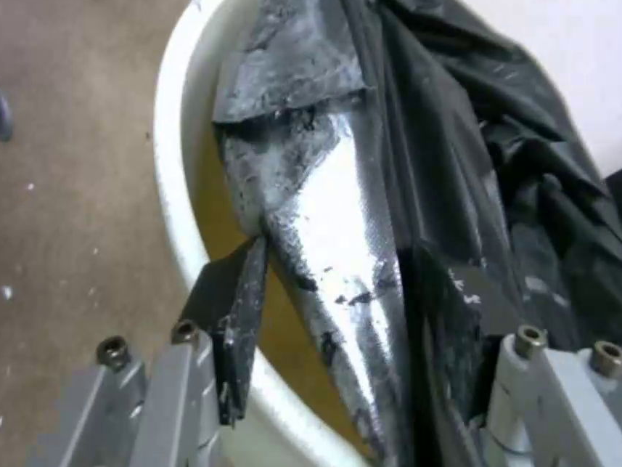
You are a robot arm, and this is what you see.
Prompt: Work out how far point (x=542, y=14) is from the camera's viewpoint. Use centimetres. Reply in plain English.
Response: Maybe 53.1 cm.

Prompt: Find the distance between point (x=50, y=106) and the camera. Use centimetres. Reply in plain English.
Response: The depth is 56.9 cm.

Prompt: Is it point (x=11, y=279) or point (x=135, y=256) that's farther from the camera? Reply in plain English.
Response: That would be point (x=135, y=256).

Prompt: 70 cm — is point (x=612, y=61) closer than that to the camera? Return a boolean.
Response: True

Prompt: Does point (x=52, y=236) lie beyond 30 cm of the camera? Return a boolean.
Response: True

